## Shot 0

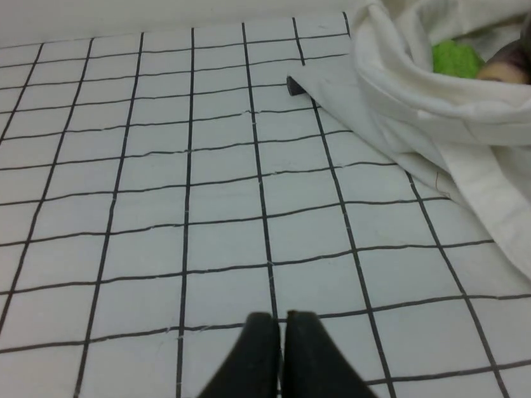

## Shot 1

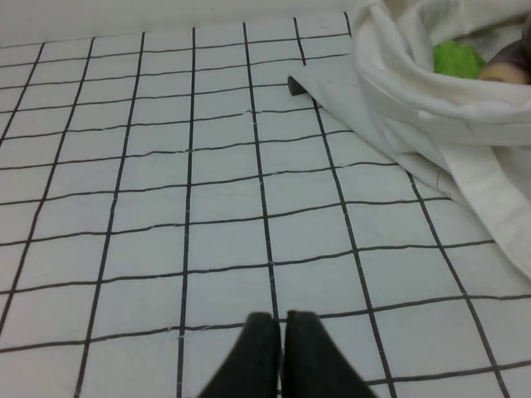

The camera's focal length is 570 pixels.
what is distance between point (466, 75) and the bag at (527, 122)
approx. 97 mm
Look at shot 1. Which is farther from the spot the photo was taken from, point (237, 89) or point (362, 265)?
point (237, 89)
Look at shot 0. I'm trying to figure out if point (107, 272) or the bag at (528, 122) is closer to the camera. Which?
the bag at (528, 122)
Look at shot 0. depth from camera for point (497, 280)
approx. 294 mm
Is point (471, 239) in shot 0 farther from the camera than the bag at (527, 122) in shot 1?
yes
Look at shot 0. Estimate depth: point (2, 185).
approx. 382 mm
